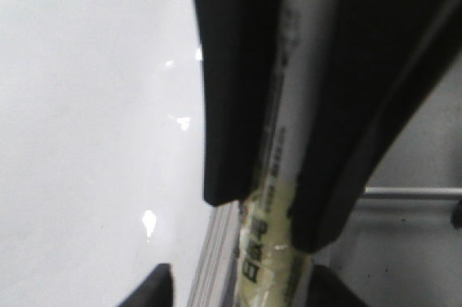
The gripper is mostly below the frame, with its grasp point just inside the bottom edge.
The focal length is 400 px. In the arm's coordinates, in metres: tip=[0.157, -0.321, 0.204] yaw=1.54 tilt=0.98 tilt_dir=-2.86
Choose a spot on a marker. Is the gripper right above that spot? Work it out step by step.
Marker: pixel (260, 278)
Going straight down, the gripper lands at: (239, 293)
Error right in the picture ≈ 0.012 m
Error up in the picture ≈ -0.002 m
Picture right, in the arm's axes = (cos(yaw), sin(yaw)) = (cos(1.54), sin(1.54)) = (0.031, 1.000)
Picture up, in the arm's axes = (-sin(yaw), cos(yaw)) = (-1.000, 0.031)
Move = error right · picture right + error up · picture up = 0.012 · (0.031, 1.000) + (-0.002) · (-1.000, 0.031) = (0.002, 0.012) m
Goal = tip + move = (0.157, -0.321) + (0.002, 0.012) = (0.159, -0.309) m
Distance to move = √(0.002² + 0.012²) = 0.012 m
Lined up (within 0.02 m)? 0.012 < 0.02, so yes
